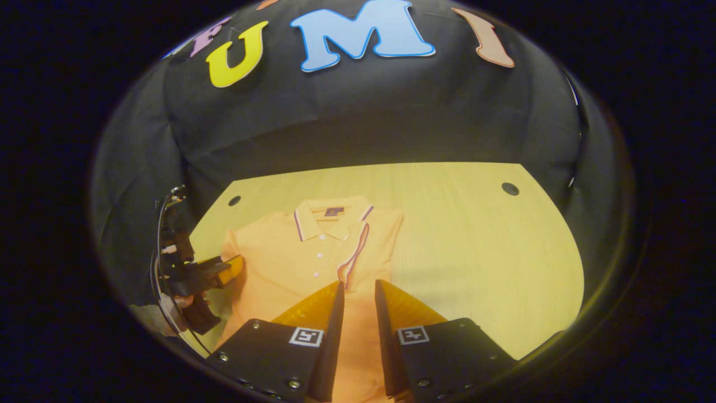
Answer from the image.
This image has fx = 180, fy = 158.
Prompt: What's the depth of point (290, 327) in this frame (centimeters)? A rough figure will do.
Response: 7

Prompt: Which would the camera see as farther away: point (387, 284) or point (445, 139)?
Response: point (445, 139)

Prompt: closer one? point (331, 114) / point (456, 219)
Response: point (456, 219)

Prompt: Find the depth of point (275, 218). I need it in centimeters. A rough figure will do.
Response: 39

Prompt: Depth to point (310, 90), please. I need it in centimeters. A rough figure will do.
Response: 38

